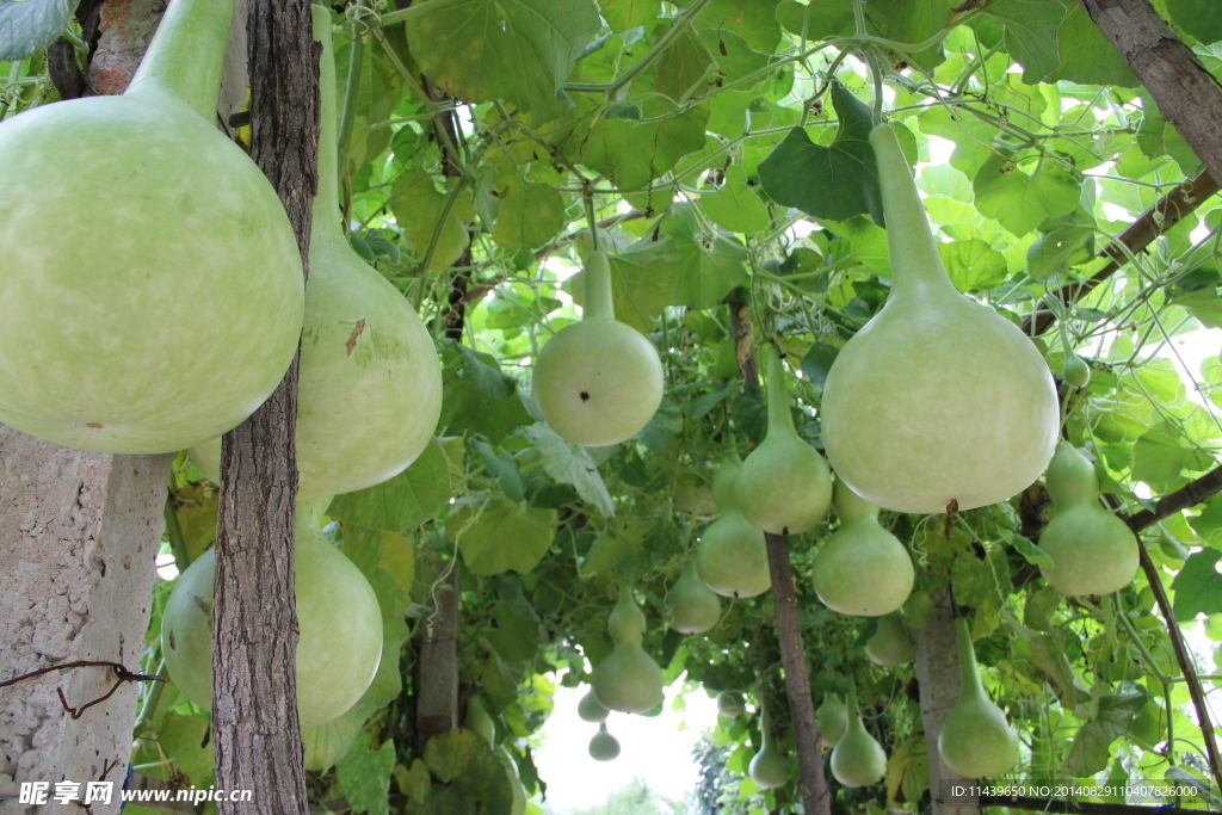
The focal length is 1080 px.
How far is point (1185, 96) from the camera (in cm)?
62.9
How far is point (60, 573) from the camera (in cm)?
69.1
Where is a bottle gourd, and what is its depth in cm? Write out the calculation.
Location: (934, 381)
Endpoints: (883, 124), (961, 506)
Apparent size = sqrt((961 - 883)^2 + (506 - 124)^2) = 390 px
Real size: about 28.1 cm
Distance = focal length * real size / apparent size = 1080 * 28.1 / 390 = 77.8 cm
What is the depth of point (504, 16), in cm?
95.8
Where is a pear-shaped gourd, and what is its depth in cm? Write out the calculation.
Location: (353, 351)
Endpoints: (323, 10), (360, 487)
Apparent size = sqrt((360 - 323)^2 + (487 - 10)^2) = 478 px
Real size: about 30.5 cm
Distance = focal length * real size / apparent size = 1080 * 30.5 / 478 = 68.9 cm
